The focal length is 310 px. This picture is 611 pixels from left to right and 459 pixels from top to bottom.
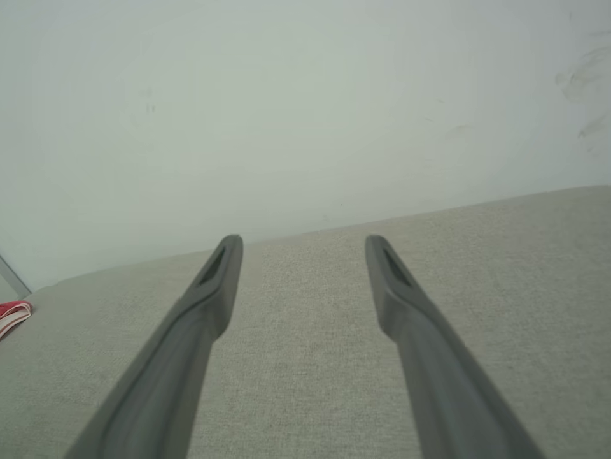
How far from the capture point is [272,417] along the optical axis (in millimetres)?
236

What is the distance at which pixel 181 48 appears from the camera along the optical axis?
52.6 cm

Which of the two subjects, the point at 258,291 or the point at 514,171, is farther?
the point at 514,171

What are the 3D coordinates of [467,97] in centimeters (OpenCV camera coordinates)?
(26.4, -21.5, 50.3)

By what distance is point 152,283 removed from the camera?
476 mm

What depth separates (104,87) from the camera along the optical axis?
580 mm

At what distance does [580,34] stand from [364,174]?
380 mm

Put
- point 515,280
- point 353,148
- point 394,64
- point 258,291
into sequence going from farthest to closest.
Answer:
point 353,148 > point 394,64 > point 258,291 > point 515,280

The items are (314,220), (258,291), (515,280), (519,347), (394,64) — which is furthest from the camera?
(314,220)

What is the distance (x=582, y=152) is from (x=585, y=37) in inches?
7.11

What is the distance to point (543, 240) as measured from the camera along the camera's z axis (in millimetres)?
325

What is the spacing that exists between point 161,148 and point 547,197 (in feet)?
2.166

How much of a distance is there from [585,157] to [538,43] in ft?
0.702

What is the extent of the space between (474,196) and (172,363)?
62.5cm

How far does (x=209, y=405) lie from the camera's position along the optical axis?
0.849 feet

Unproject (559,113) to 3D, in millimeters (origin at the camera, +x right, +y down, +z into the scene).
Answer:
(412, -189, 492)

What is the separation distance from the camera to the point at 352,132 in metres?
0.556

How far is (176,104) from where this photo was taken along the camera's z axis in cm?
57.5

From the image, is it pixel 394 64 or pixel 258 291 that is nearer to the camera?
pixel 258 291

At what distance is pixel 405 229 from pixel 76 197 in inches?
29.32

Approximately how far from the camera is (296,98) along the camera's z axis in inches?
21.31

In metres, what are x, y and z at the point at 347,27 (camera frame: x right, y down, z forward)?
(0.066, -0.318, 0.479)

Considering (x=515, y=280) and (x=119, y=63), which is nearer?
(x=515, y=280)
